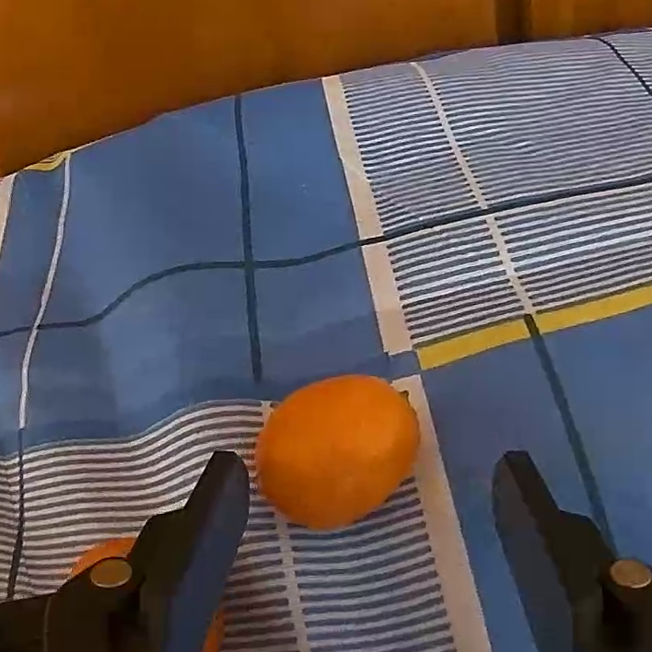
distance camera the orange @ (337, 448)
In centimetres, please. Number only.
11.8
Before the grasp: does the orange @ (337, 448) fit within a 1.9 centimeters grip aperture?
No
